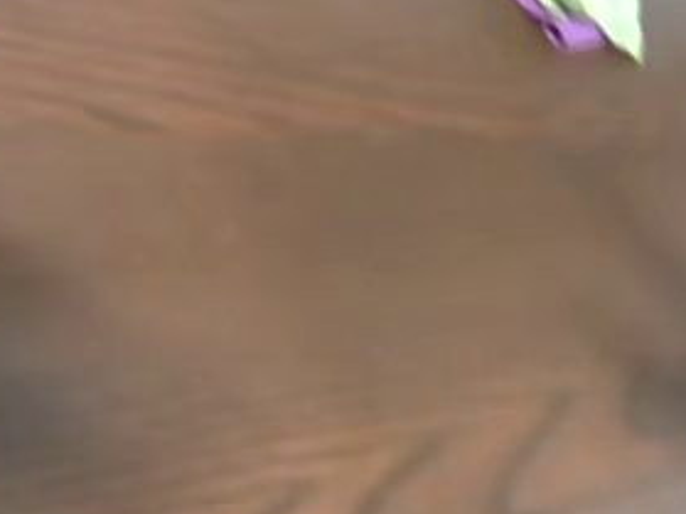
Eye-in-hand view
camera depth of the surface at [372, 389]: 38 centimeters
camera depth of the surface at [220, 448]: 33 centimeters
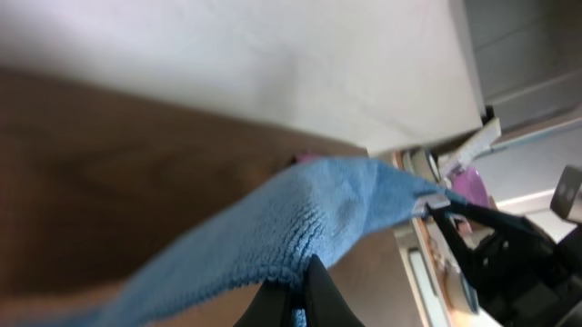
camera depth of the surface at [189, 180]: 40 centimeters
camera depth of the surface at [168, 112]: 41 centimeters
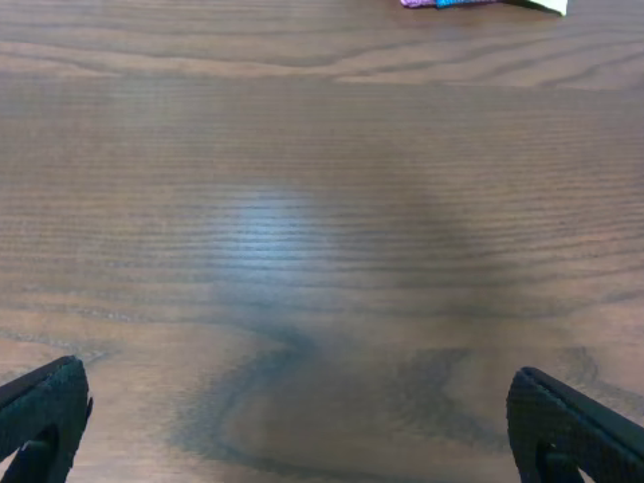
camera depth of the surface at [446, 251]: 23 centimeters
camera depth of the surface at [596, 439]: 7 centimeters
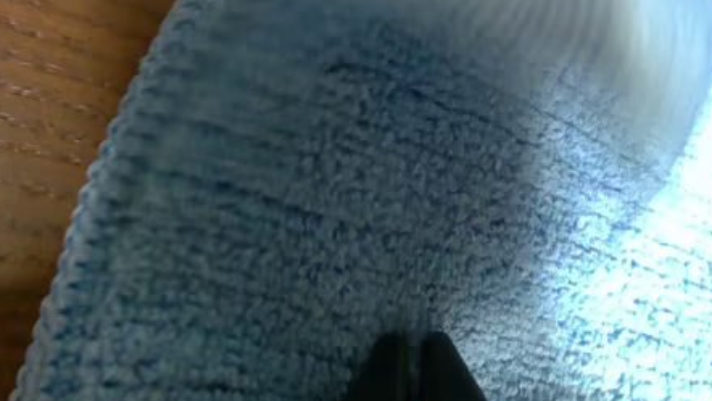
camera depth of the surface at [165, 176]: 8 centimeters
camera depth of the surface at [590, 160]: 11 centimeters
